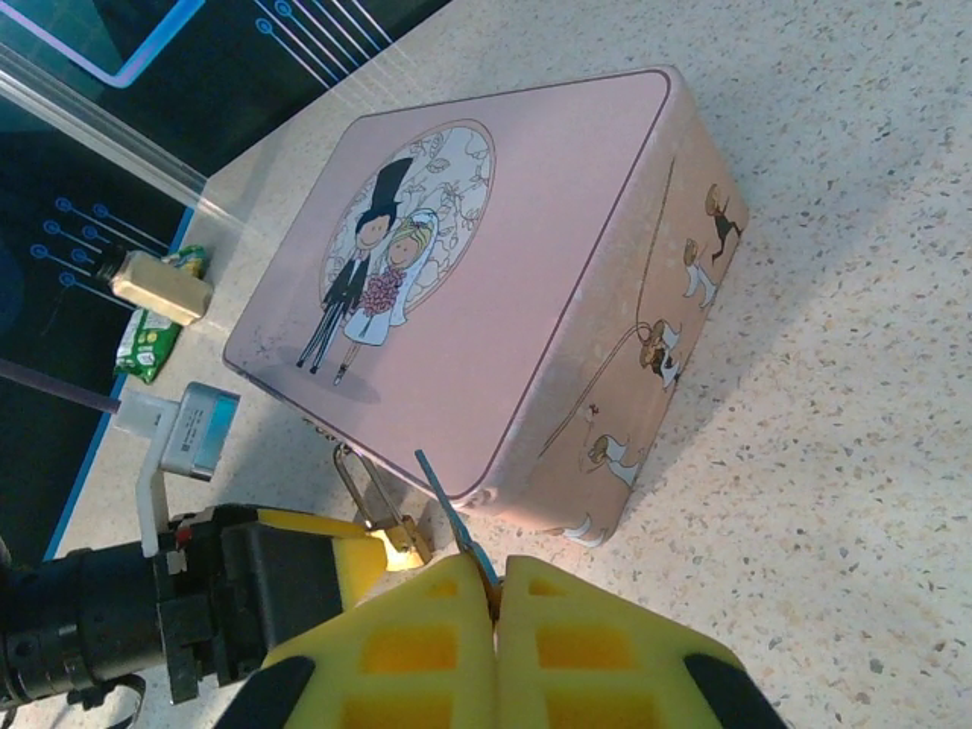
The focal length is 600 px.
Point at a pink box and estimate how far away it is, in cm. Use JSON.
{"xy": [483, 295], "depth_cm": 22.8}
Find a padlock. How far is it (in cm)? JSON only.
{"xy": [406, 547], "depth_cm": 30.0}
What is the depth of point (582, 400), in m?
0.212
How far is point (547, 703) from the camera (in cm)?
5.7
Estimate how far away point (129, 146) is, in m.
0.817
